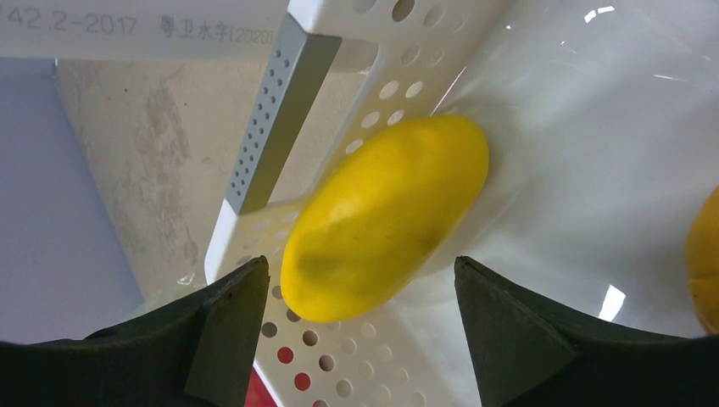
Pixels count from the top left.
Question: Tell me the width of the yellow fruit at column 390, row 203 in the real world.
Answer: 0.048 m.

Question: What's your best estimate of how long the yellow fruit at column 390, row 203 is?
Answer: 0.112 m.

Question: Range to the yellow fruit at column 390, row 203?
Answer: 0.129 m.

